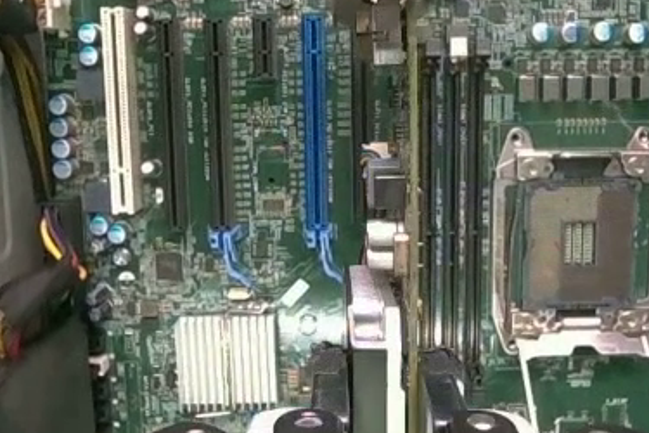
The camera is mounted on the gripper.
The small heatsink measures 1.8 inches across.
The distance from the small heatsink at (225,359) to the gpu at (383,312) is 7.1 inches.
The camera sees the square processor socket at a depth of 12.0 inches.
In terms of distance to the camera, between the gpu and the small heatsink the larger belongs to the small heatsink.
